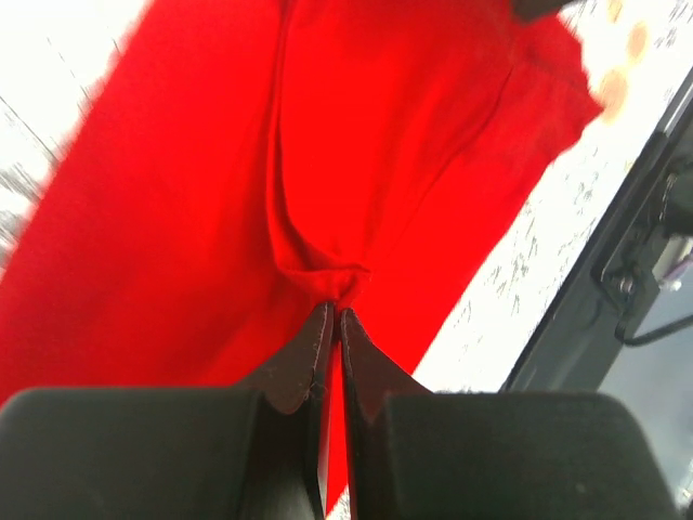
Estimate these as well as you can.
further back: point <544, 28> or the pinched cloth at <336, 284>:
Point <544, 28>.
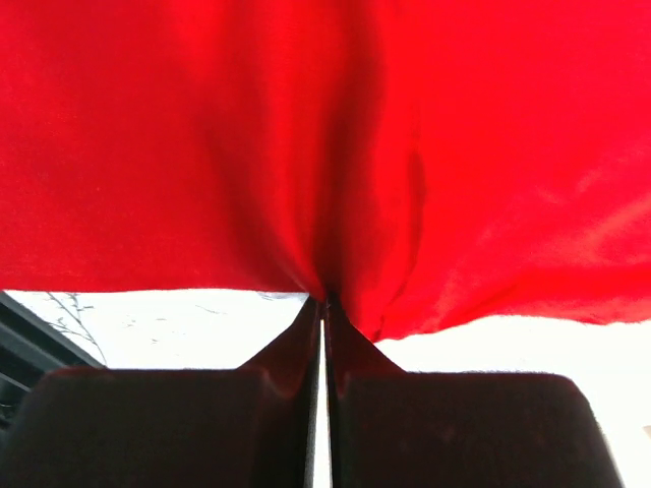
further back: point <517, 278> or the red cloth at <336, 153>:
Point <517, 278>.
